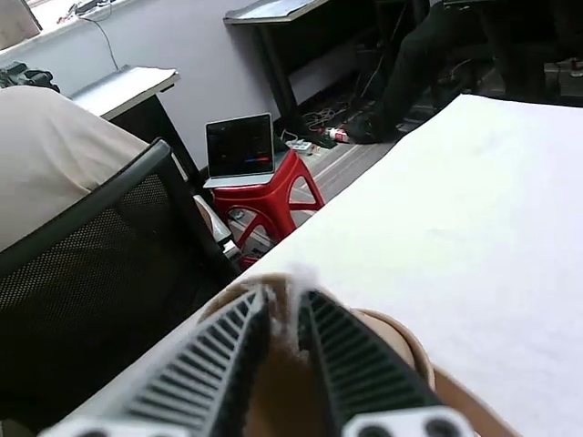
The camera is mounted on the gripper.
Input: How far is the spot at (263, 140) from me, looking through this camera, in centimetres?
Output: That's 150.6 cm.
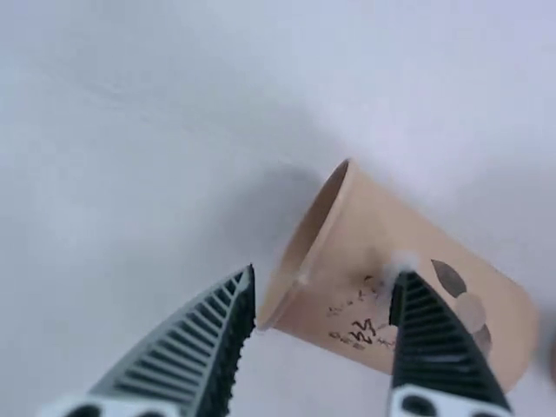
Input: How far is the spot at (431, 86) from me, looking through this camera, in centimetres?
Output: That's 16.9 cm.
